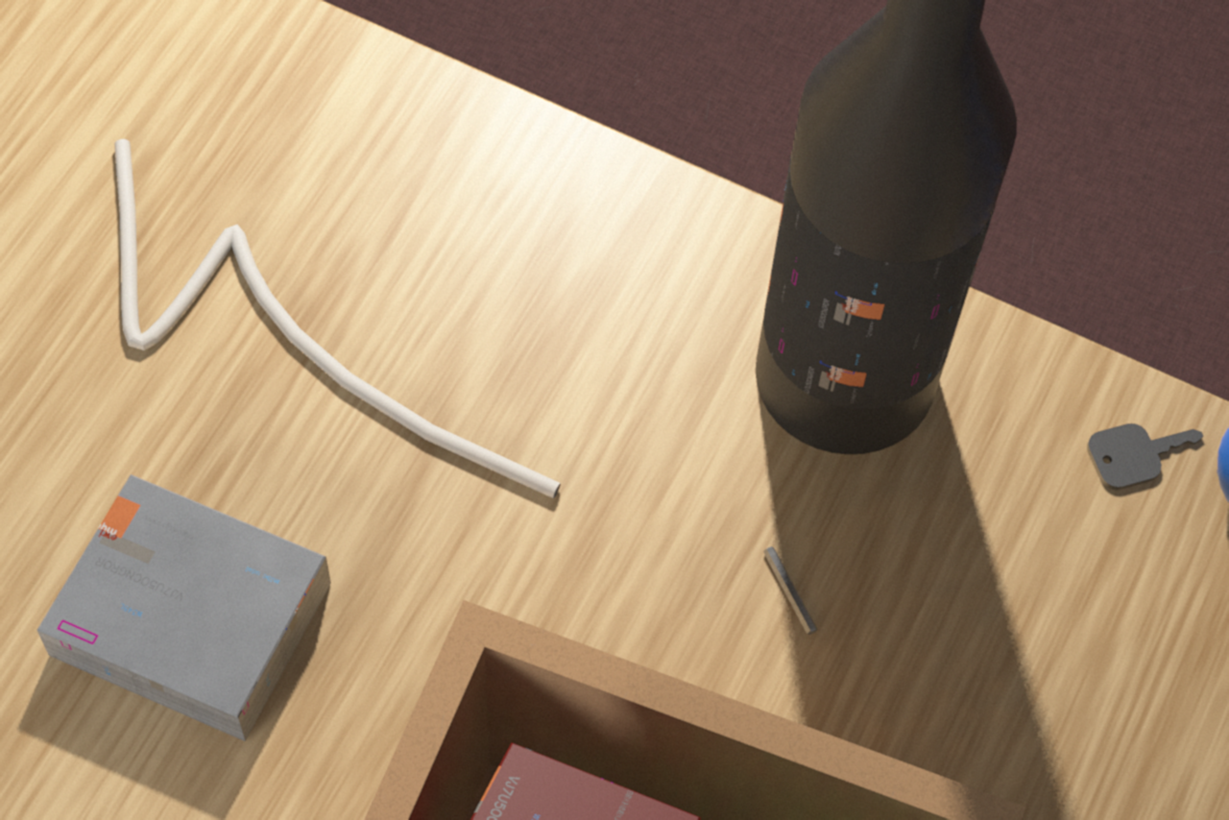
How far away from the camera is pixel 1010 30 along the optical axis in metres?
2.214

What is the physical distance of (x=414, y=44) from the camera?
1.064m

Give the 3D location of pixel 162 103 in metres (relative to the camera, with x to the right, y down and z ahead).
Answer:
(-0.199, -0.135, 1.045)

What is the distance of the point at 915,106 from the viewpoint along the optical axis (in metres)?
0.785

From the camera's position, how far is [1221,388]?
6.696 ft

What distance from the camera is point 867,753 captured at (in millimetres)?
786

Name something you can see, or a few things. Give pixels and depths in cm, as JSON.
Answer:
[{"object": "box", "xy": [186, 607], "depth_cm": 90.4}]

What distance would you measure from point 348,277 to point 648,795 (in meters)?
0.272

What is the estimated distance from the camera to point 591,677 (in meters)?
0.796

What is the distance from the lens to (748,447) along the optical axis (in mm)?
974

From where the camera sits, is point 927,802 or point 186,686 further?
point 186,686

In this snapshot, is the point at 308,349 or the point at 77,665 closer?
the point at 77,665

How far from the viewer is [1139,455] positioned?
974 millimetres

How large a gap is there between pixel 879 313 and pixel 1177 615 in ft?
0.614

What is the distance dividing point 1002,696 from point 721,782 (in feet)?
0.501

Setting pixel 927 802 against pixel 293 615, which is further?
pixel 293 615

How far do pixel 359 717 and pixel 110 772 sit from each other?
9.6cm

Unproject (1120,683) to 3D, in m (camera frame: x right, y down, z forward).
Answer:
(0.198, 0.107, 0.930)
